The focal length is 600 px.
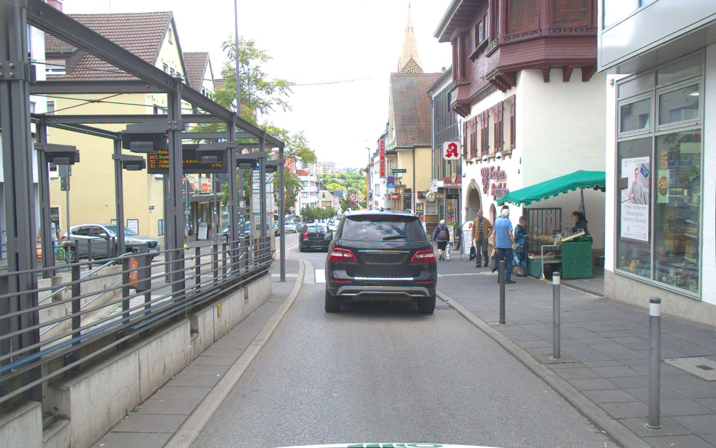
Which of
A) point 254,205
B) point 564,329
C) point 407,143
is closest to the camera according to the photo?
point 564,329

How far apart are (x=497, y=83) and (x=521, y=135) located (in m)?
2.50

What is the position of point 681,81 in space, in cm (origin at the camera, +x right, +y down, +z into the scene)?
(476, -197, 903)

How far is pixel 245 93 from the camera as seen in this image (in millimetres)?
20249

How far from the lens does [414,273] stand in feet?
31.5

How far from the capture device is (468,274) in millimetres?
17450

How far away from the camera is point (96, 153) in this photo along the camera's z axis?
3376cm

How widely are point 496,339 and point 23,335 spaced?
6.18m

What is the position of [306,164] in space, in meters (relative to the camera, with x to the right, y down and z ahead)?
(-1.95, -1.79, 20.49)

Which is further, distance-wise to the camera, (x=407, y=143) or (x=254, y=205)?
(x=407, y=143)

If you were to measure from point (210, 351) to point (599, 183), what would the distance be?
10.9m

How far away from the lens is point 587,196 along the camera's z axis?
17.4 metres

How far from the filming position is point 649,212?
10.0 meters

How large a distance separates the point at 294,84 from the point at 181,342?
15671 mm

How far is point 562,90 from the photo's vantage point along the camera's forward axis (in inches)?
682

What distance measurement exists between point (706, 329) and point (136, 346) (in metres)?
7.03

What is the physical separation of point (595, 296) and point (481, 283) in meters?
3.50

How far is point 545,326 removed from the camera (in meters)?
8.65

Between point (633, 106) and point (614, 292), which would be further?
point (614, 292)

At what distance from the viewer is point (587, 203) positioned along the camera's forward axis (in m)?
17.5

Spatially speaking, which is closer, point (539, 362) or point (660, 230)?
point (539, 362)

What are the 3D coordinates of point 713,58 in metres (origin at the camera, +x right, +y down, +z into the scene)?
(4.76, -2.10, 8.19)

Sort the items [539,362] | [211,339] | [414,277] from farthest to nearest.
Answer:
[414,277]
[211,339]
[539,362]
